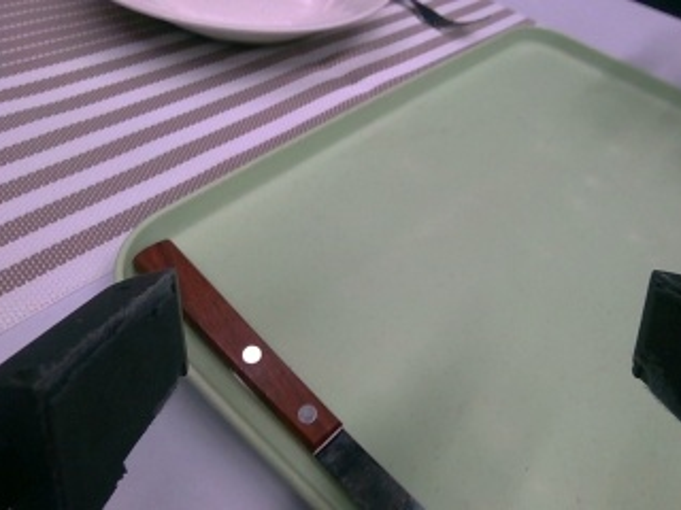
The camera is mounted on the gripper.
Compare the knife handle at x=245, y=351 with the spot at x=379, y=41: which one is closer to the camera? -> The knife handle at x=245, y=351, by the look of it.
Compare the spot at x=335, y=360 with the spot at x=641, y=147: which one is closer to the camera? -> The spot at x=335, y=360, by the look of it.
Compare the spot at x=509, y=168 with the spot at x=422, y=355: which one is closer to the camera? -> The spot at x=422, y=355, by the look of it.
Could you tell me how far apart the knife handle at x=245, y=351 and the spot at x=509, y=168 really are, in centimetres? -> 18.0 centimeters or so.
What's the straight distance from the spot at x=335, y=360 over to the spot at x=520, y=370, in centimetres? -> Roughly 7.3 centimeters.
Any idea how far the spot at x=279, y=324 is from the spot at x=379, y=41, in centimetres? -> They're about 25.0 centimeters apart.
